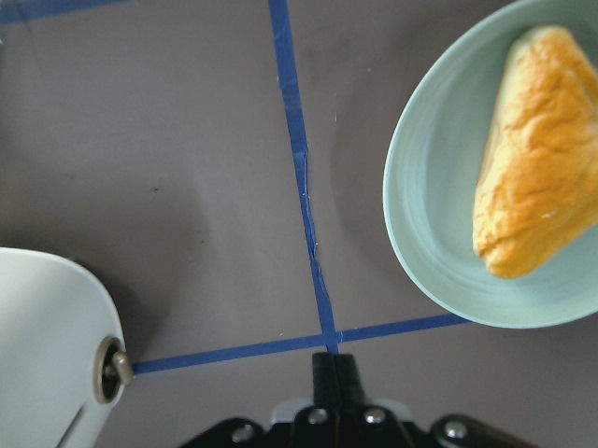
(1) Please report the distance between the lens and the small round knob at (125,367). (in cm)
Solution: Somewhere near 25.7 centimetres.
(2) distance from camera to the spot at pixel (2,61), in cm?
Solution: That's 24.2 centimetres.
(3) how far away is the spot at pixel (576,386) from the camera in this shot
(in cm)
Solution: Roughly 33.5 centimetres from the viewpoint.
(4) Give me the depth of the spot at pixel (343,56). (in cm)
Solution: 24.6 centimetres from the camera.
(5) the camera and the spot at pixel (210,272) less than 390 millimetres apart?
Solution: yes
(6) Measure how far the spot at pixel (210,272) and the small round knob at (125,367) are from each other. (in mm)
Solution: My estimate is 76 millimetres.
